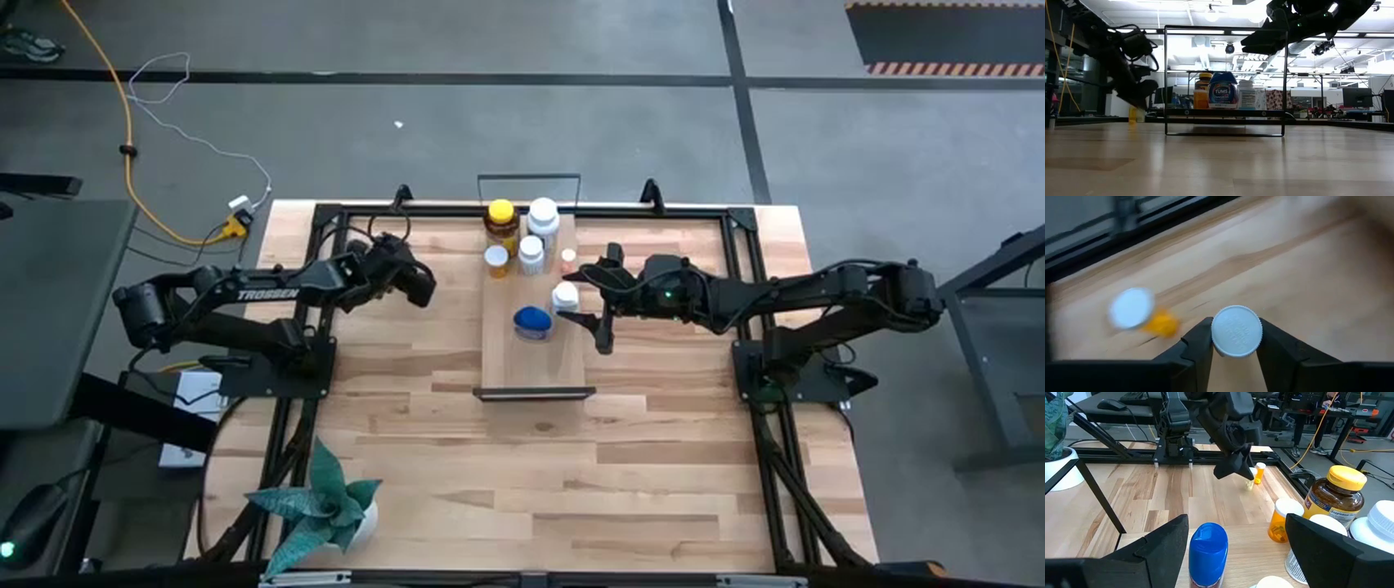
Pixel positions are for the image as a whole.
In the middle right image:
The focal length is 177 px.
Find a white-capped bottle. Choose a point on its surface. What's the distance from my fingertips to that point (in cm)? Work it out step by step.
Where the fingertips would meet: pixel (1237, 326), depth ~ 11.0 cm
White-capped bottle: pixel (1236, 331), depth ~ 9.0 cm
Forward = object depth - fingertip depth = 9.0 - 11.0 = -2.0 cm
Right of the fingertips ~ -0.2 cm
Down from the fingertips ~ -0.1 cm
Distance = sqrt(forward**2 + right**2 + down**2) = sqrt((-2.0)**2 + (-0.2)**2 + (-0.1)**2) = 2.0 cm
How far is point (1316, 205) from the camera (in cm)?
19.5
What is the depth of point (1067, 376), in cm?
3.4
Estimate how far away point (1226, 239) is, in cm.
19.2
